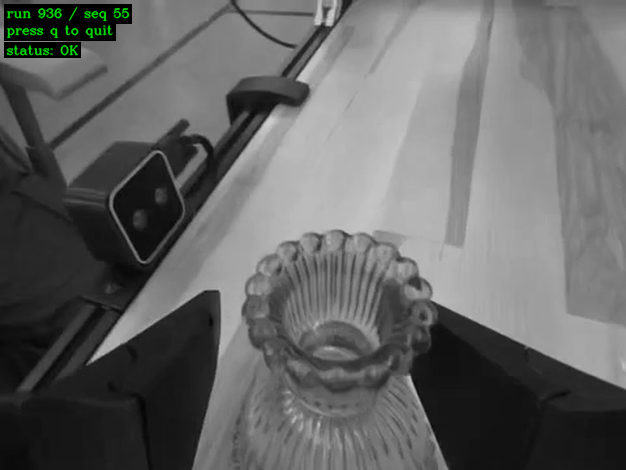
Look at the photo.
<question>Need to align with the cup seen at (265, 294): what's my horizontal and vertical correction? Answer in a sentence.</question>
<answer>Aiming the tool tip at the cup seen at (265, 294) without moving forward requires 0.012 m to the left and 0.012 m up.</answer>
